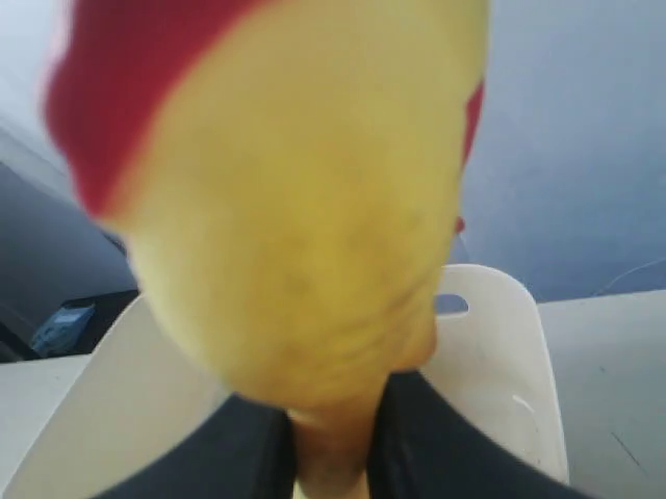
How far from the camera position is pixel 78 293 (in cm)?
121.0

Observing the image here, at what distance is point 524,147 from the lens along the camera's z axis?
1.616 feet

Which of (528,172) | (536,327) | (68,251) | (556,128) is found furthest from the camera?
(68,251)

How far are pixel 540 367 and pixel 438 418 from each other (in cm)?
24.1

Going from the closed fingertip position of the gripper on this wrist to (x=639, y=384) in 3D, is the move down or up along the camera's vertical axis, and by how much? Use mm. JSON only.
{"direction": "down", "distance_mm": 86}

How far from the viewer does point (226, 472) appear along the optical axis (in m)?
0.065

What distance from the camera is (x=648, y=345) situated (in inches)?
16.08

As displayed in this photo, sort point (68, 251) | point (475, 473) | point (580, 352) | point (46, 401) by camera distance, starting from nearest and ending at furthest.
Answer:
1. point (475, 473)
2. point (580, 352)
3. point (46, 401)
4. point (68, 251)

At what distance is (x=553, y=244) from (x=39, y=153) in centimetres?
71.3

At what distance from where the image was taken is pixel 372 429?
90mm

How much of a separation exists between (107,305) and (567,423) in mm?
1025

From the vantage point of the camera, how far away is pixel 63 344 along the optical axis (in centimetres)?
107.9

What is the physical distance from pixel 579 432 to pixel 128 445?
0.374 m

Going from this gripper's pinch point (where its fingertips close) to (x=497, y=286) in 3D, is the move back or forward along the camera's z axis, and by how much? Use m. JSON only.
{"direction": "forward", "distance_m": 0.223}

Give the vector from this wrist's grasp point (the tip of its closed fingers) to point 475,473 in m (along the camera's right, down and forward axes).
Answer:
(0.018, -0.002, -0.056)

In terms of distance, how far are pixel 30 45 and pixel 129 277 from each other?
0.650 m

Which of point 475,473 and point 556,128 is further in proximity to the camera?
point 556,128

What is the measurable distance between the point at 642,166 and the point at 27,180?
949 mm

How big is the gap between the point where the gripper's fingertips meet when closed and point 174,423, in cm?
44.4

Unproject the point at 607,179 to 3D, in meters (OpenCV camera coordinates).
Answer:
(0.262, -0.046, 0.491)

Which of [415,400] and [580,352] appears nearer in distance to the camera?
[415,400]

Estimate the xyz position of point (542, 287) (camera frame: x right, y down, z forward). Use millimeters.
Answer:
(252, 71, 615)

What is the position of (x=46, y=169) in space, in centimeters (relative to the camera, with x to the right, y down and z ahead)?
(-46.8, -9.5, 85.1)

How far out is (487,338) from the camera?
0.388 metres

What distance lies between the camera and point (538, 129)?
477mm

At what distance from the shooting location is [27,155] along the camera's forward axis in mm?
832

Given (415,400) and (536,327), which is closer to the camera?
(415,400)
